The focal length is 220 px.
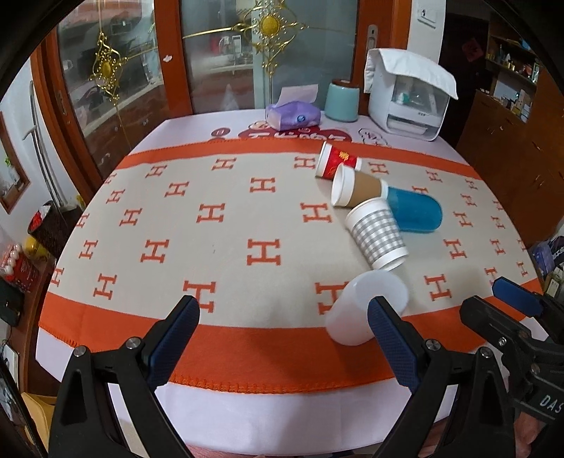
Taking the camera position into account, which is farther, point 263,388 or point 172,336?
point 263,388

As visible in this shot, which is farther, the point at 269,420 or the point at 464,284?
the point at 464,284

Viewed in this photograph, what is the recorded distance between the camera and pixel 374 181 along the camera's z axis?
1.039 feet

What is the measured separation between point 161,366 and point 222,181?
374 millimetres

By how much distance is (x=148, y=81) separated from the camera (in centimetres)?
144.3

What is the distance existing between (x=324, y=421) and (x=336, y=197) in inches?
12.88

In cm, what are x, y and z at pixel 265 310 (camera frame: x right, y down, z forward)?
(-1.8, 8.5, 24.8)

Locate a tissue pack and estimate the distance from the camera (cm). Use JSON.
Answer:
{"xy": [293, 115], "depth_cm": 51.8}

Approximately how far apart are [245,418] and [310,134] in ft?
2.000

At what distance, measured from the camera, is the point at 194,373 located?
0.638 feet

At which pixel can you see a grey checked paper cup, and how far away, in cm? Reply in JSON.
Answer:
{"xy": [379, 236], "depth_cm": 25.0}

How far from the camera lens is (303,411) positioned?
17.4cm

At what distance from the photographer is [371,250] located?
0.257 meters

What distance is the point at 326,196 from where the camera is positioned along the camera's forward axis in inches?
14.68

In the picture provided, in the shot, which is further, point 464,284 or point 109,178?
point 109,178

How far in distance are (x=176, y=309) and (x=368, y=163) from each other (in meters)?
0.482

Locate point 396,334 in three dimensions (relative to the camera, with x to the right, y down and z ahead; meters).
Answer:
(0.049, 0.041, 0.076)

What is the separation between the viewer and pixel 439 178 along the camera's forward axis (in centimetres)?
43.8

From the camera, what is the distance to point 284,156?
455mm

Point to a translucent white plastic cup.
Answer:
[365, 312]
